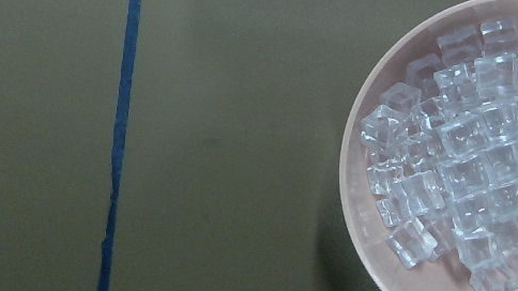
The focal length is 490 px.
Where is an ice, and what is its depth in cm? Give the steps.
Location: (496, 71)
Edge pixels: (476, 78), (517, 74)
Size in the image = sqrt((517 - 476)^2 + (78 - 74)^2) = 41 px
True size: about 2.4 cm
Distance = focal length * true size / size in the image = 490 * 2.4 / 41 = 28.7 cm
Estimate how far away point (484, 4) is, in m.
0.28
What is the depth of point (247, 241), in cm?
37.3
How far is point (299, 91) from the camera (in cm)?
37.2
